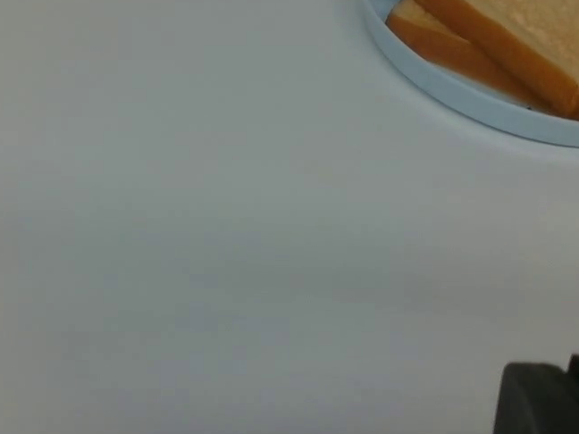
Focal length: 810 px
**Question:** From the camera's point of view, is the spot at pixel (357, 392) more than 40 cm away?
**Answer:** No

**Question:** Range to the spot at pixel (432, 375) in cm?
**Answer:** The z-distance from the camera to the spot at pixel (432, 375) is 26.3 cm.

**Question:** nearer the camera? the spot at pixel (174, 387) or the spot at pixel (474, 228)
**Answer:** In the depth comparison of the spot at pixel (174, 387) and the spot at pixel (474, 228), the closer one is the spot at pixel (174, 387).

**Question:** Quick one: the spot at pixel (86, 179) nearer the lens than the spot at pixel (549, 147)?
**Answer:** Yes

